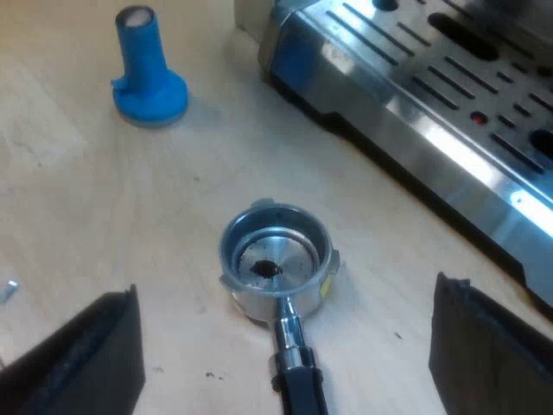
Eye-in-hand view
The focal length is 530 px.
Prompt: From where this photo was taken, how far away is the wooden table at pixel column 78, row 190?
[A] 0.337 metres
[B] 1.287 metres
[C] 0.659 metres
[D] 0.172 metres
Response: A

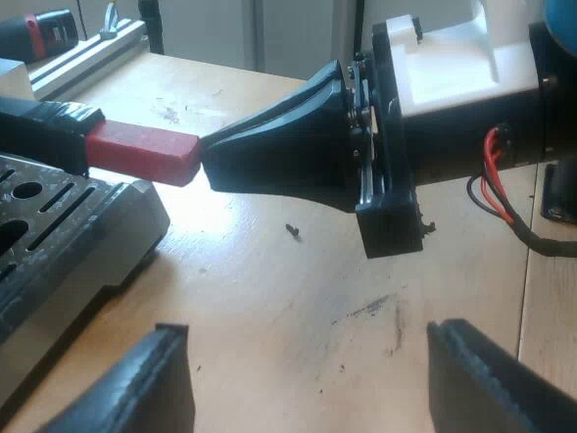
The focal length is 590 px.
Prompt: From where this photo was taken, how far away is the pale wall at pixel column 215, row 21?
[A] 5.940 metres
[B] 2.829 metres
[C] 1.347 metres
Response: C

